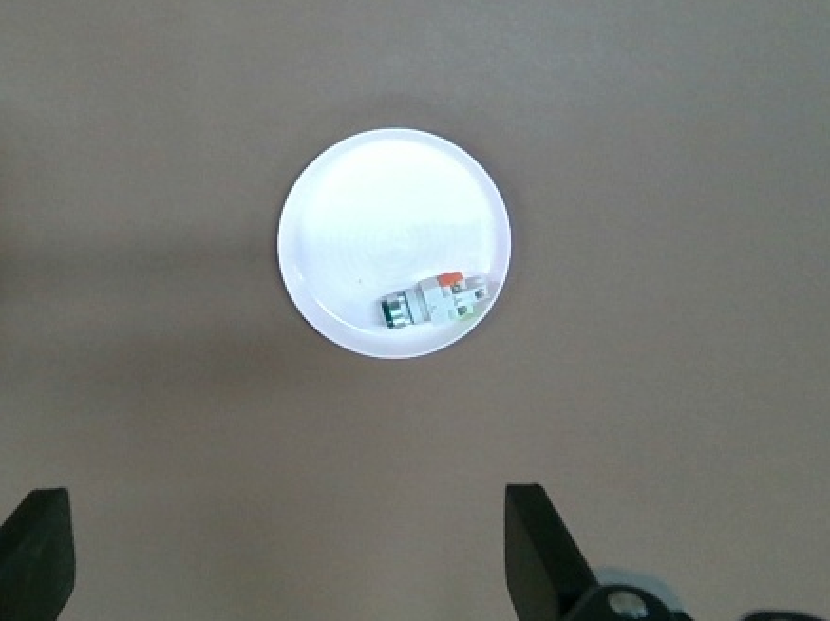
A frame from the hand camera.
Is the gripper going to be short of the plate @ (x=394, y=209) even after moving 800 millimeters in the direction it points? Format: JSON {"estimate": false}
pointing at the plate @ (x=394, y=209): required horizontal and vertical move
Use mm. Format: JSON Use signs: + is left and up. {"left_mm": -61, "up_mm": 28}
